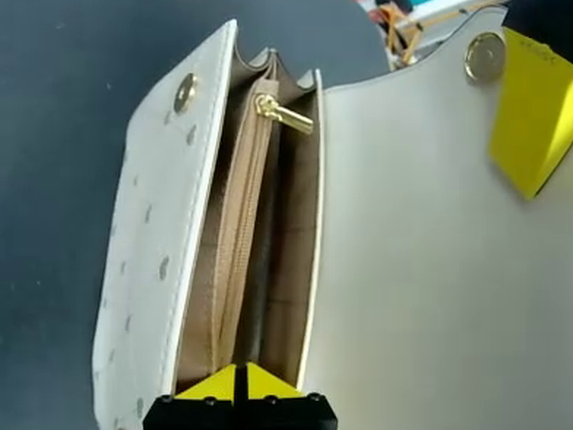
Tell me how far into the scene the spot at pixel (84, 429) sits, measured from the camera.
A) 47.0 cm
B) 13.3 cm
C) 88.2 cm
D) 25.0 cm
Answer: B) 13.3 cm
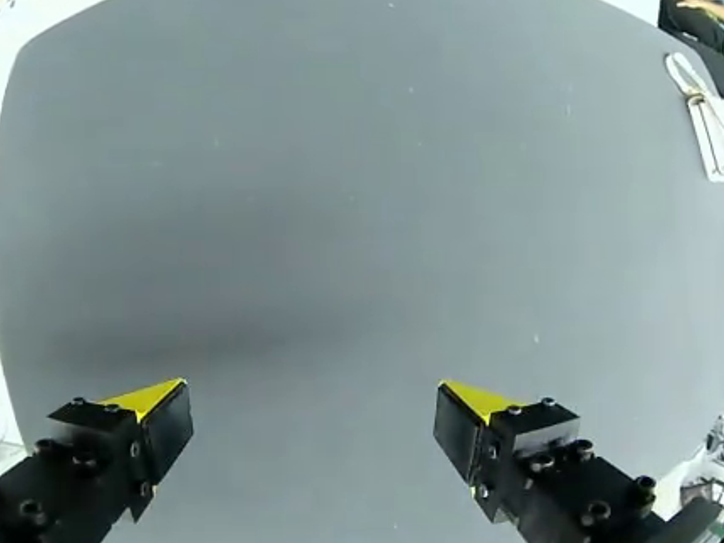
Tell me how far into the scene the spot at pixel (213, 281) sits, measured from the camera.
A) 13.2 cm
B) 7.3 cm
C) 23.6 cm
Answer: C) 23.6 cm
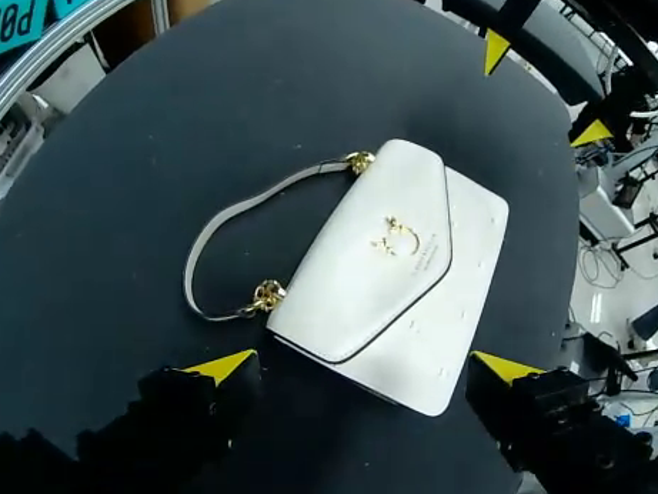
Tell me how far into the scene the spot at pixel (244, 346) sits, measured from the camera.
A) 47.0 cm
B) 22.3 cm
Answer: B) 22.3 cm
